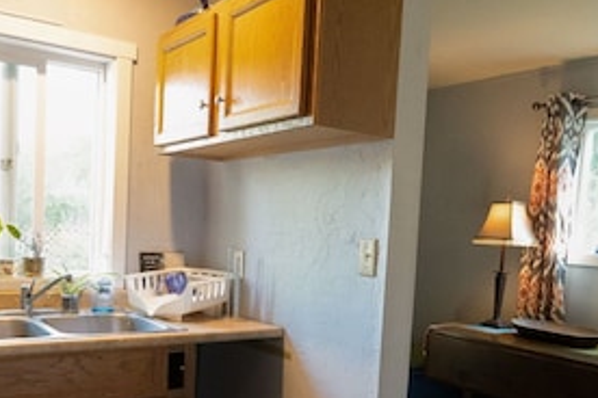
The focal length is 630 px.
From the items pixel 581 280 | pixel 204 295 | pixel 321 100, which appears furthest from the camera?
pixel 581 280

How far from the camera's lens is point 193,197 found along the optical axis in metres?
2.77

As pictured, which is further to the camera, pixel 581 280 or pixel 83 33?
pixel 581 280

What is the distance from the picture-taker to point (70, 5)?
8.21 feet

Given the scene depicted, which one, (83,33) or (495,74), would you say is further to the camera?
(495,74)

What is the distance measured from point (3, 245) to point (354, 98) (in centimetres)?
151

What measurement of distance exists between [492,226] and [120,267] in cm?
216

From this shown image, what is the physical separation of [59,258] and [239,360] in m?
0.84

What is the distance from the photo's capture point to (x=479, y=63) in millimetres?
4004

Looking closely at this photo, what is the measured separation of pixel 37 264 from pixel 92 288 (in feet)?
0.73

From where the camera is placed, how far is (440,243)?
4428mm

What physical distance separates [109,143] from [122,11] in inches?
20.8

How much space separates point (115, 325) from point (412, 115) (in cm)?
133

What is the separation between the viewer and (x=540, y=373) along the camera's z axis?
291cm

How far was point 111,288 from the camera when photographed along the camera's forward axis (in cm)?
244

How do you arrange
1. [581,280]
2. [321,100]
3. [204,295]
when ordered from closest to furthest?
[321,100], [204,295], [581,280]

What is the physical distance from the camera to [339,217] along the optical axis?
2043 millimetres

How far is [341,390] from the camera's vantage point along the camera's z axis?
1966mm

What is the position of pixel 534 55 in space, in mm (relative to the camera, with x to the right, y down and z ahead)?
(1305, -780, 3795)

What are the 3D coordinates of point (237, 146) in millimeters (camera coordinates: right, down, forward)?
(-225, -175, 2253)

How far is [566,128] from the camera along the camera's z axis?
12.1 ft

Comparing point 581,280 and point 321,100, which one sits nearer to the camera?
point 321,100

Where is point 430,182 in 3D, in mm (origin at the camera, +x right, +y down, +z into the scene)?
(899, -86, 4542)
